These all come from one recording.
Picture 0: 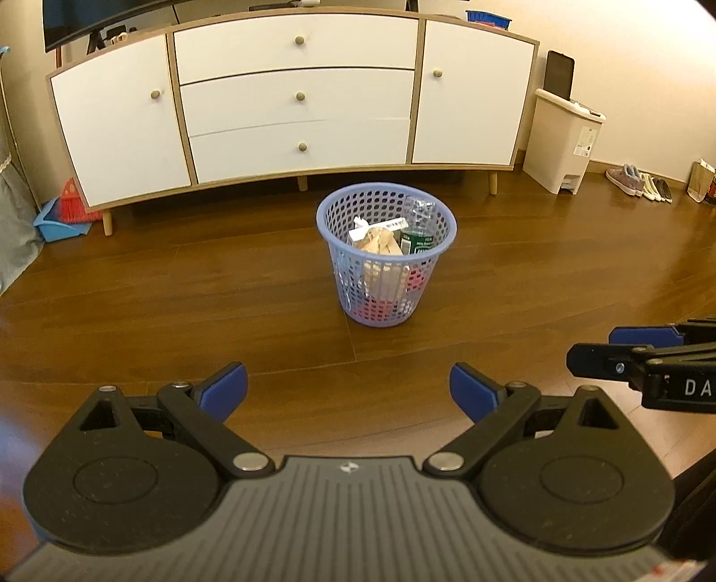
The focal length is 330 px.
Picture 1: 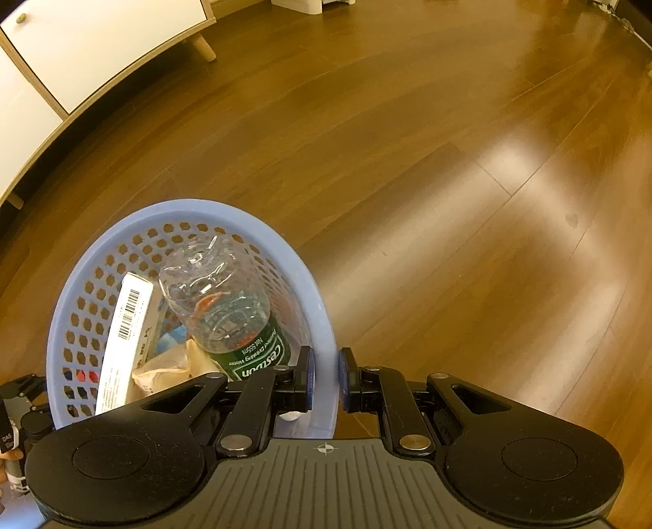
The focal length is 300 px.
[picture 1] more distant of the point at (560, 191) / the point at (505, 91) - the point at (505, 91)
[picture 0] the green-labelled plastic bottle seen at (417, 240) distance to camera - 59.1 centimetres
